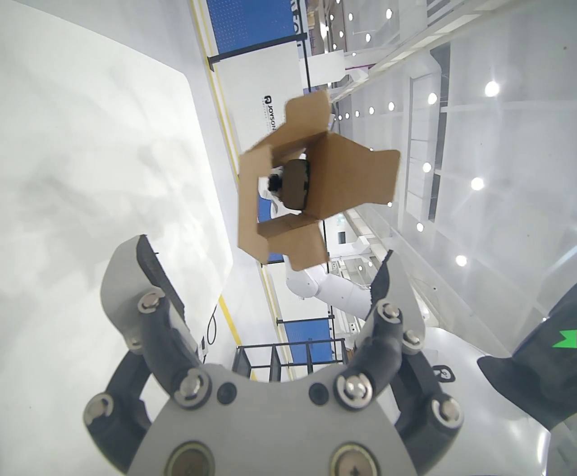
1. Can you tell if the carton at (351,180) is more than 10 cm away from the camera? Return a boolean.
True
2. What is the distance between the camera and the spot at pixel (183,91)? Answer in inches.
Roughly 21 in from the viewpoint.
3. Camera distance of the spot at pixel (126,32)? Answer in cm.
It's 116 cm away.
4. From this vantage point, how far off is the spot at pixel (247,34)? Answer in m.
That's 2.34 m.
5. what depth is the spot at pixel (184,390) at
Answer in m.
Roughly 0.05 m from the viewpoint.
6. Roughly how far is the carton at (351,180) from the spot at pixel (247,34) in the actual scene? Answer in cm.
Looks like 320 cm.
